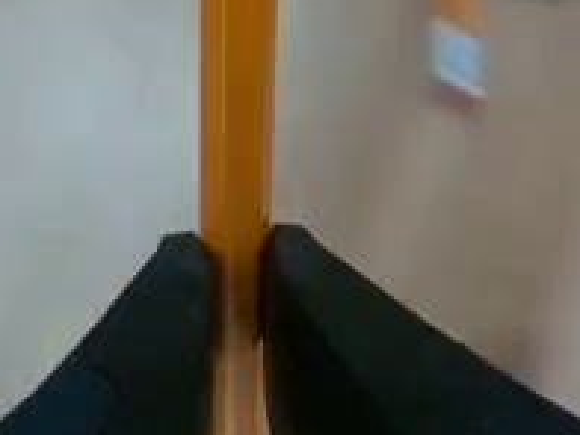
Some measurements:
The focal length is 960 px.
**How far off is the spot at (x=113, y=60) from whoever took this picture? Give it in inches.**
about 9.6 in

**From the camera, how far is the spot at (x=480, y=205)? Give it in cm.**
about 24.1 cm

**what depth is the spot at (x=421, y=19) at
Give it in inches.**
about 9.4 in

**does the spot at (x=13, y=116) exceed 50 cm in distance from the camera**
no

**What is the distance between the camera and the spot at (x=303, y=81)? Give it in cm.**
about 24.1 cm

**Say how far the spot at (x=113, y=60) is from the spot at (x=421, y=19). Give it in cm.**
about 7.8 cm

